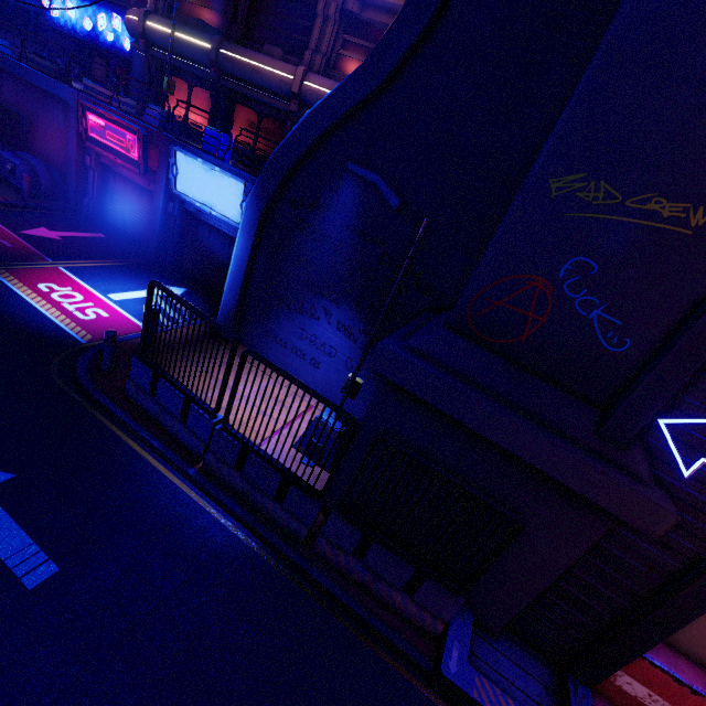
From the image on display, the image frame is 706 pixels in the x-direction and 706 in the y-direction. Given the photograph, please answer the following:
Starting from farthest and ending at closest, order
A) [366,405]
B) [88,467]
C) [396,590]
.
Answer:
[366,405] > [88,467] > [396,590]

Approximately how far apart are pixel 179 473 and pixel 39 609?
104 inches

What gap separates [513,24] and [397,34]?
2219 mm

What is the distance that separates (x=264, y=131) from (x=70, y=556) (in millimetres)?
19331

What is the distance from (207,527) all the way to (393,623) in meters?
3.56

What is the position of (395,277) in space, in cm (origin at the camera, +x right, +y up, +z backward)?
(107, 190, -888)

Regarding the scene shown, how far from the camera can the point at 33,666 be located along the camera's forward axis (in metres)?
4.13

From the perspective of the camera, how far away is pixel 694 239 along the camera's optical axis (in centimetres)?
420

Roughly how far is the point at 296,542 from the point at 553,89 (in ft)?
31.9

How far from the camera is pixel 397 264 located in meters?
8.77

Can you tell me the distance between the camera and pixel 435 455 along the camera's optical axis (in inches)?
232

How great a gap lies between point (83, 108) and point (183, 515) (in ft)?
53.6

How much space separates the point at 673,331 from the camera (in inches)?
177

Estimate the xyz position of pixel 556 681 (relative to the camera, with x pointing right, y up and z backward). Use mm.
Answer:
(3513, -5665, -6094)

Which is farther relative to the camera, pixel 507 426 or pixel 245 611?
pixel 245 611

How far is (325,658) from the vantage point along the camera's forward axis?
529 centimetres

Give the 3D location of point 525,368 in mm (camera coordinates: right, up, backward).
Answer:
(2633, -244, -5383)

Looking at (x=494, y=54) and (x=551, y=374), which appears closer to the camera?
(x=551, y=374)

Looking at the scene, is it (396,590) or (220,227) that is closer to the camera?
(396,590)

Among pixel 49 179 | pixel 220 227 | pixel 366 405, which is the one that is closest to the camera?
pixel 366 405

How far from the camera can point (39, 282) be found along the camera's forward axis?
10.6 m

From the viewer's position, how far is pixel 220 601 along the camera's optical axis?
17.7 ft

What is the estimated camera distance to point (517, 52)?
677 centimetres
